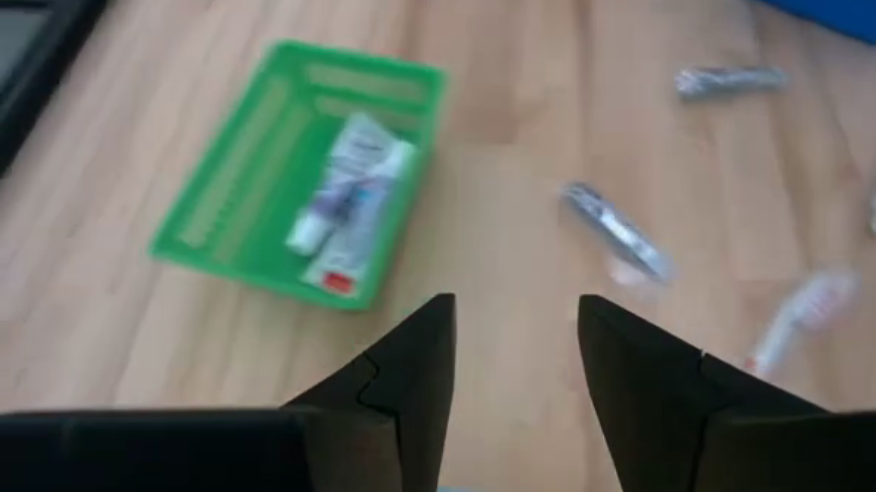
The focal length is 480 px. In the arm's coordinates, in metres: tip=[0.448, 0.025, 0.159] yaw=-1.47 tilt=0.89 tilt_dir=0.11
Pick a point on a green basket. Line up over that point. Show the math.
Green basket: pixel (316, 83)
Where the gripper would land: (502, 432)
Gap right in the picture ≈ -0.114 m
Gap up in the picture ≈ 0.197 m
Picture right, in the arm's axes = (cos(yaw), sin(yaw)) = (cos(-1.47), sin(-1.47)) = (0.101, -0.995)
Picture up, in the arm's axes = (-sin(yaw), cos(yaw)) = (0.995, 0.101)
Move = gap right * picture right + gap up * picture up = -0.114 * (0.101, -0.995) + 0.197 * (0.995, 0.101) = (0.185, 0.133) m
New position = tip + move = (0.448, 0.025) + (0.185, 0.133) = (0.633, 0.158) m
Distance to move = sqrt(0.185^2 + 0.133^2) = 0.228 m
Lined up already (within 0.02 m)? 0.228 >= 0.02, so no
